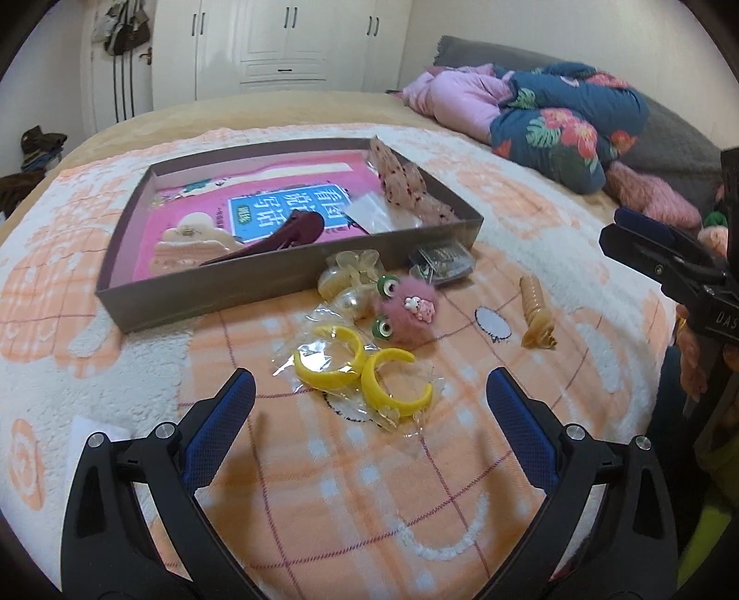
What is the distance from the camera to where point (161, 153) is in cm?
36.3

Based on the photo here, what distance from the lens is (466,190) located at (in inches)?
14.15

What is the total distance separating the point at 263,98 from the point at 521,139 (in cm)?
105.6

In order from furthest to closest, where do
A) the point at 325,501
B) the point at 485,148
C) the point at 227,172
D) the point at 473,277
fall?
the point at 485,148 > the point at 227,172 > the point at 473,277 > the point at 325,501

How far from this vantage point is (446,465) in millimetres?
111

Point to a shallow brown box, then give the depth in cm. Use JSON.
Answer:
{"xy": [259, 281], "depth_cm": 16.5}

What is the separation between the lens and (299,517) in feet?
0.28

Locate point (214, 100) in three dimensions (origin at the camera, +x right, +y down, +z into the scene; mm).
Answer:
(-749, -936, 988)

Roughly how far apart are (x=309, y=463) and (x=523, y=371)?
13.5 centimetres

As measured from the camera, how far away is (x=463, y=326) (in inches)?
7.16

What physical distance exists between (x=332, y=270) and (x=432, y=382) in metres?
0.09

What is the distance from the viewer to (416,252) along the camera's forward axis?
20.7 centimetres

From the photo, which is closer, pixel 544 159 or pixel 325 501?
pixel 325 501

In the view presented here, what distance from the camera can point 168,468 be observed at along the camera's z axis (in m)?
0.05

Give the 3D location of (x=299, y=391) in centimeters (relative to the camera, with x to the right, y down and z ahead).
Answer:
(-3.4, 4.8, 13.2)

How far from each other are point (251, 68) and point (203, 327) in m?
2.63

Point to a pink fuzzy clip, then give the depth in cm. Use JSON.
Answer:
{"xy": [407, 314], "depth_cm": 14.9}

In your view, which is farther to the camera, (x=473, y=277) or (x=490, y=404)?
(x=473, y=277)

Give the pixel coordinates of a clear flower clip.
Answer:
[354,271]

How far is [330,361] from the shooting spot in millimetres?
140

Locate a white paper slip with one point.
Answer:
(78, 441)

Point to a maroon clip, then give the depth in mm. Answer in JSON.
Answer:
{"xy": [287, 233], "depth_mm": 183}
